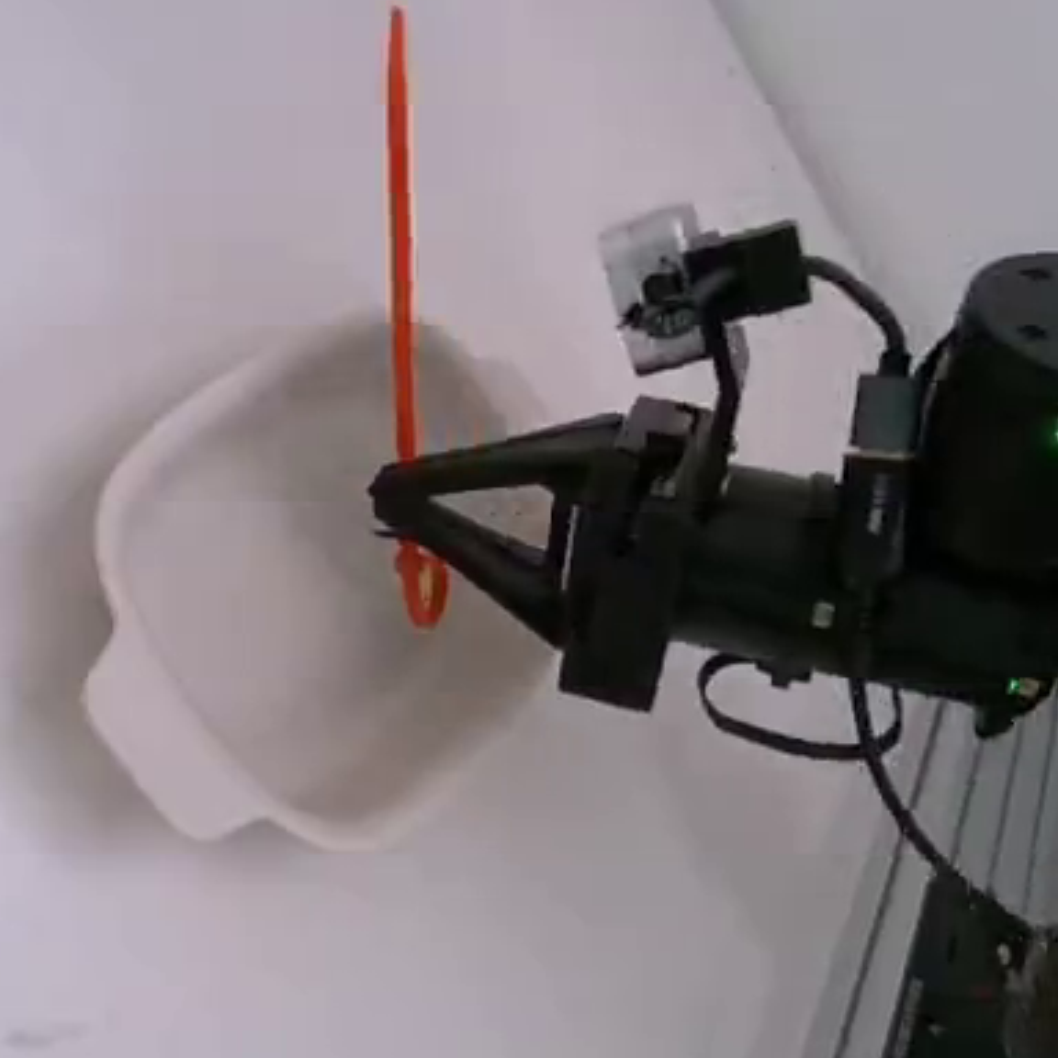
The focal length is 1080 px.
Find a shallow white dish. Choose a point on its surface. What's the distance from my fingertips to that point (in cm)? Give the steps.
Where the fingertips would meet: pixel (492, 991), depth ≈ 9.5 cm
Shallow white dish: pixel (263, 684), depth ≈ 35.8 cm
Forward = object depth - fingertip depth = 35.8 - 9.5 = 26.3 cm
Right of the fingertips ≈ -7.5 cm
Down from the fingertips ≈ -0.7 cm
Distance = √(forward² + right² + down²) = √(26.3² + (-7.5)² + (-0.7)²) = 27.4 cm
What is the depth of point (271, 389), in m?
0.36
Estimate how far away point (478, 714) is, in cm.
38.3
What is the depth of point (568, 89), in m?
0.63
